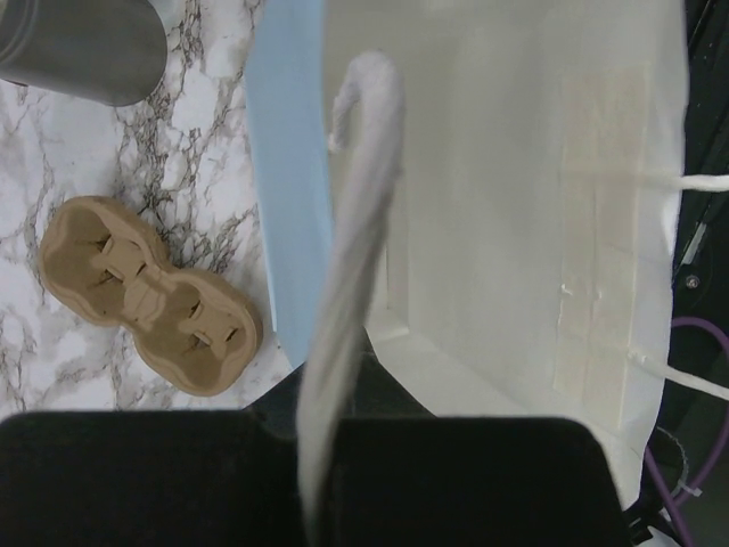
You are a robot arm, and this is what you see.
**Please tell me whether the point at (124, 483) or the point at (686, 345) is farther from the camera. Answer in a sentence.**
It's the point at (686, 345).

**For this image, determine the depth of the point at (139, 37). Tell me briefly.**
Depth: 37.4 cm.

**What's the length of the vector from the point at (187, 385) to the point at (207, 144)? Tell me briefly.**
Approximately 22.6 cm.

